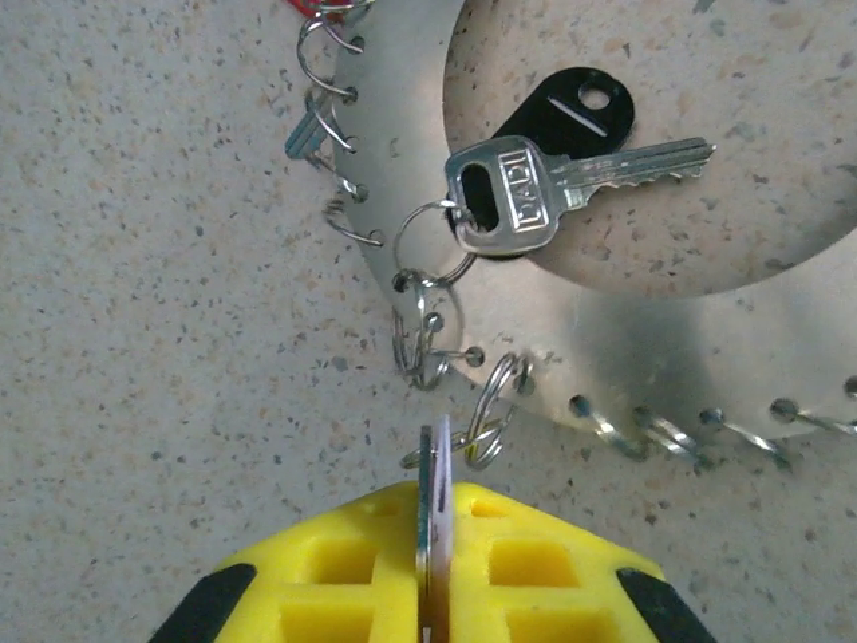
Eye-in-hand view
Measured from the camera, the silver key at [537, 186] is 11.2 centimeters away.
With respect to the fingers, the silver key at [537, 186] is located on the right.
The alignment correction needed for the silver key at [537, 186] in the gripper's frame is 2.1 centimeters to the right and 4.8 centimeters up.
